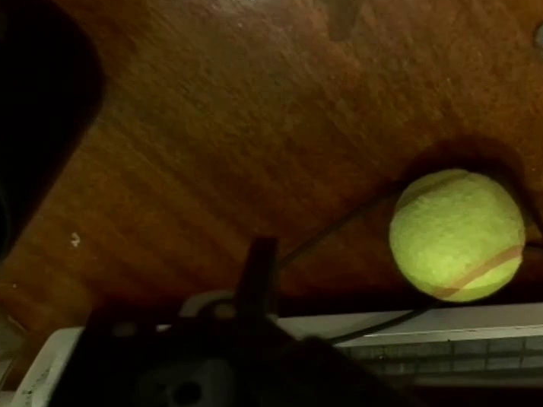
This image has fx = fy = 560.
The ball @ (458, 235) is approximately 62 mm in width.
From the lens, the brown wooden worktop @ (287, 111) is about 267 mm away.
